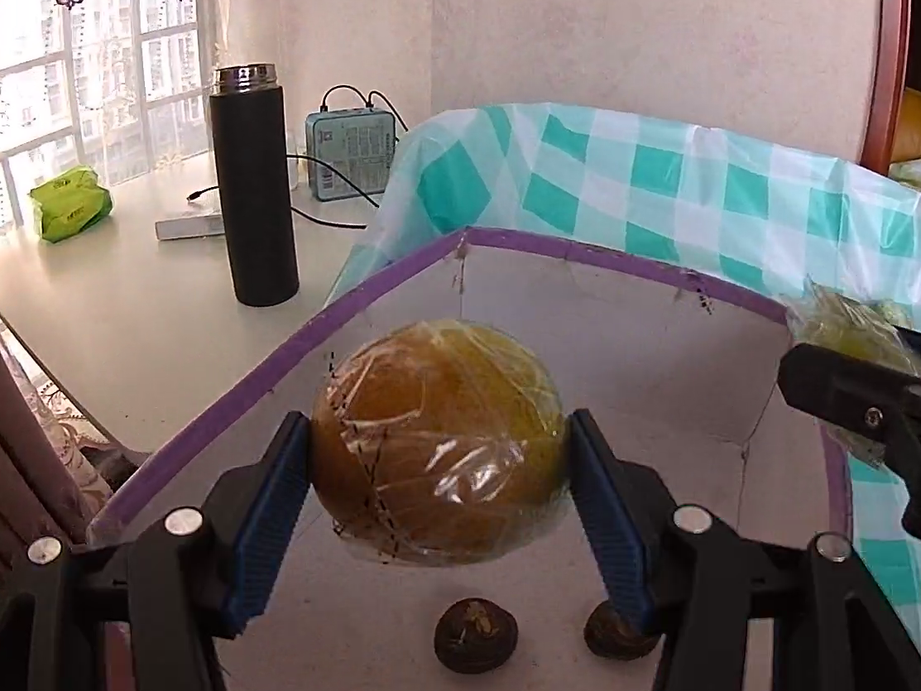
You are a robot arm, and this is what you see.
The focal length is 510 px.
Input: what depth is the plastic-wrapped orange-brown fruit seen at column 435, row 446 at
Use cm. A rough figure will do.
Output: 10 centimetres
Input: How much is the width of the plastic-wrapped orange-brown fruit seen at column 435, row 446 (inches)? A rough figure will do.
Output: 2 inches
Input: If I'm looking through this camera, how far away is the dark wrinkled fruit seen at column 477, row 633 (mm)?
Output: 201 millimetres
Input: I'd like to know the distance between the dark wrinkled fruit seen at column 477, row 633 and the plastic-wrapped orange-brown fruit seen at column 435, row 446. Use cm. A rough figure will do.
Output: 17 centimetres
